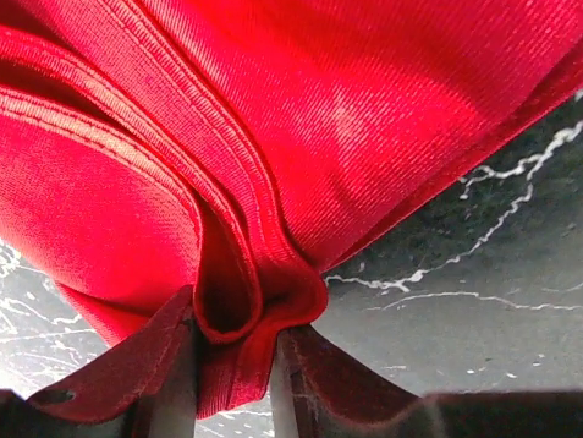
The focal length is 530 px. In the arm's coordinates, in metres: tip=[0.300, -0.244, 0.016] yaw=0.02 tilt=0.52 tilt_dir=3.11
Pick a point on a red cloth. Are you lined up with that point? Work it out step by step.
Red cloth: pixel (187, 103)
Where the gripper would land: (242, 282)
Offset right in the image: about -0.007 m
Offset up in the image: about 0.066 m
Image right, in the arm's axes = (cos(yaw), sin(yaw)) = (cos(0.02), sin(0.02)) = (1.000, 0.020)
Image up, in the arm's axes = (-sin(yaw), cos(yaw)) = (-0.020, 1.000)
Move = offset right * image right + offset up * image up = -0.007 * (1.000, 0.020) + 0.066 * (-0.020, 1.000) = (-0.008, 0.066) m
New position = tip + move = (0.300, -0.244) + (-0.008, 0.066) = (0.292, -0.178) m
Distance to move = sqrt((-0.008)^2 + 0.066^2) = 0.066 m
Lined up (within 0.02 m)? 0.066 >= 0.02, so no
